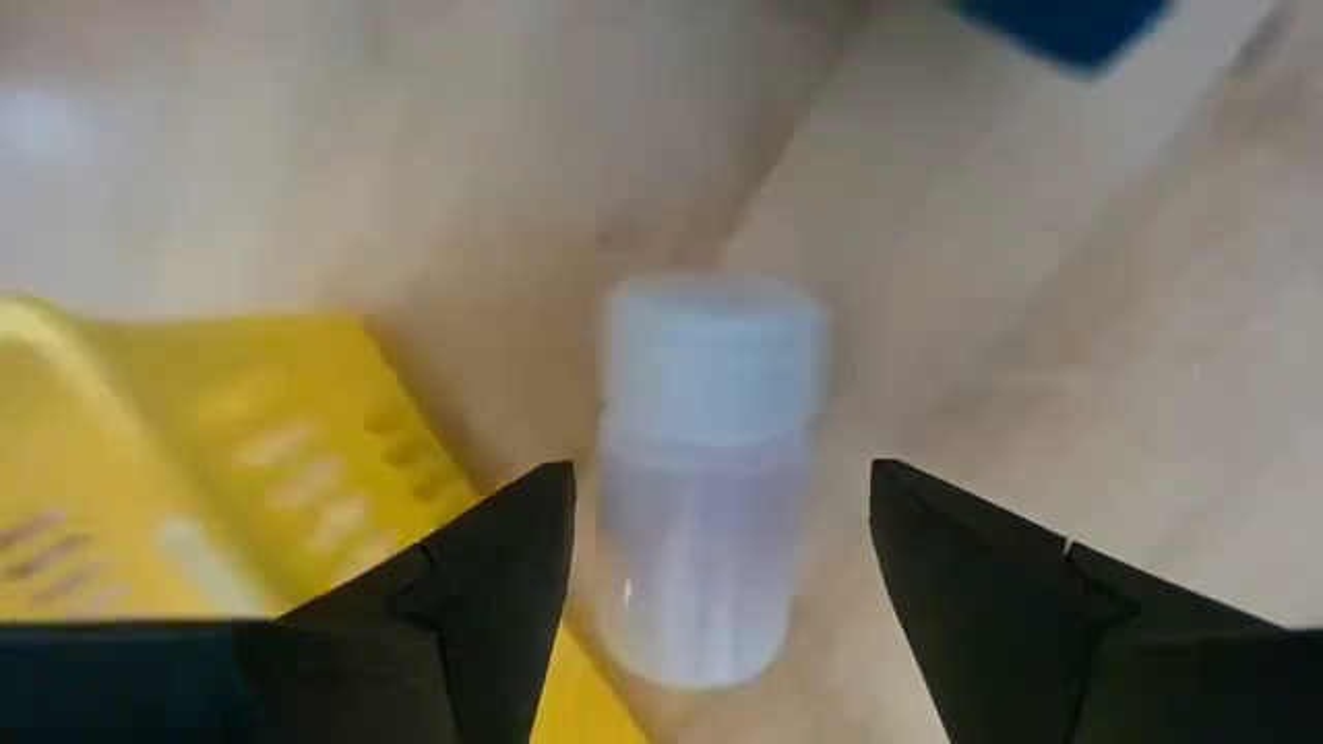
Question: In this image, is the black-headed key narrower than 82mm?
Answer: I can't tell, because I don't see any black-headed key.

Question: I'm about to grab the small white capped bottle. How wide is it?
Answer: ~39mm

